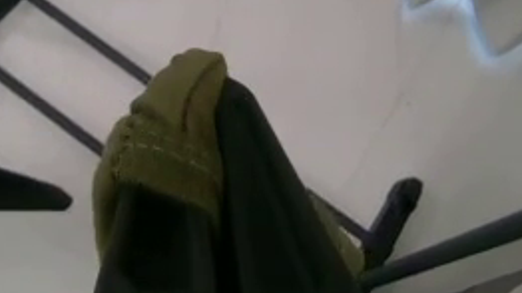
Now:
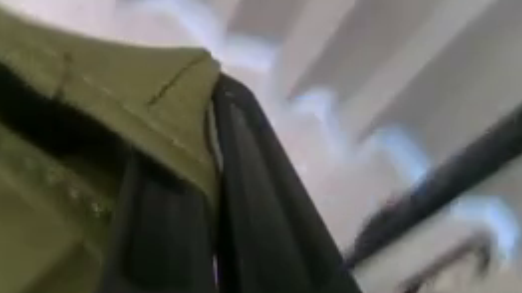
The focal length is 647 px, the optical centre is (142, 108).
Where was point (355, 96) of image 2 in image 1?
[502, 1]
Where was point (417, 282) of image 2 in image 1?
out of view
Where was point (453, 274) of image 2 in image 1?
out of view
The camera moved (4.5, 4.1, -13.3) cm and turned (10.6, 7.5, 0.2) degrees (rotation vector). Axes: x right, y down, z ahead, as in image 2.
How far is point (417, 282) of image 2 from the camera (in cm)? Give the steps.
In image 1: out of view, so can't triangulate
Depth by eye ~ 69.2 cm
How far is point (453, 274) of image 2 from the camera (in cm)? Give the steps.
In image 1: out of view, so can't triangulate
Depth by eye ~ 70.4 cm
